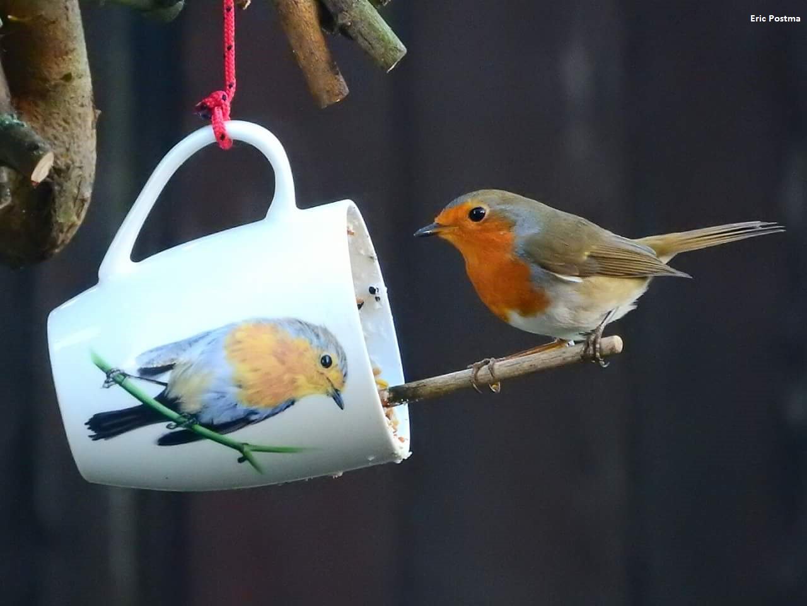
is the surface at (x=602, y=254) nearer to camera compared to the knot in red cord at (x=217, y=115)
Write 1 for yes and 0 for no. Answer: 0
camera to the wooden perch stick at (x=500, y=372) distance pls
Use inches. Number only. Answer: 20
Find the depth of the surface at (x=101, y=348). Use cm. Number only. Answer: 48
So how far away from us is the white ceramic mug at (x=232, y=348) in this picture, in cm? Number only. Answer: 48
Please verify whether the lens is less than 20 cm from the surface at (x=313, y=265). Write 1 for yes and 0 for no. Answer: 0
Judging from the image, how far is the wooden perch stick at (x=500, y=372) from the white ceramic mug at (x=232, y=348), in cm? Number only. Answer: 9
